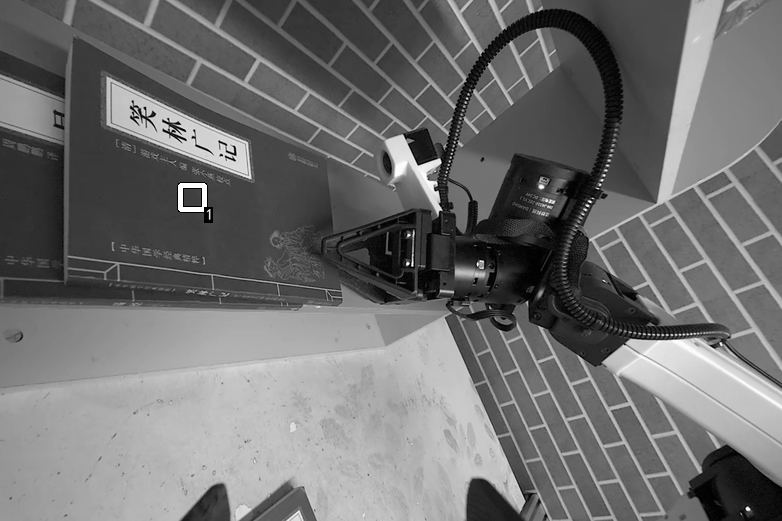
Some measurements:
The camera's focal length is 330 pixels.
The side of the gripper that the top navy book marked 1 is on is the left.
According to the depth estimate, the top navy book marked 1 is 8.7 inches from the camera.
